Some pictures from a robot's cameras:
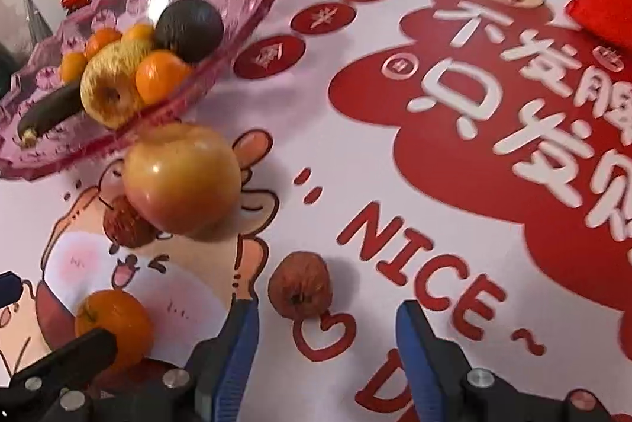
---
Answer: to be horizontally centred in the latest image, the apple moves right.
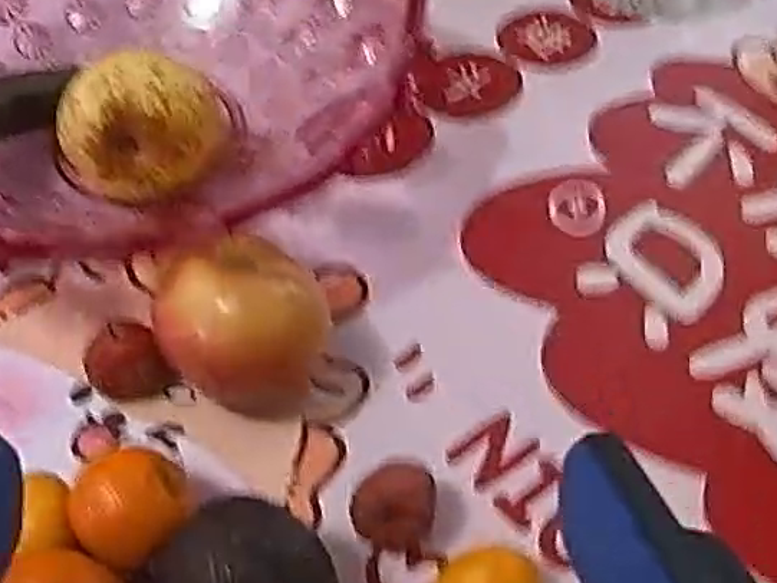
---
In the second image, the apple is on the left.
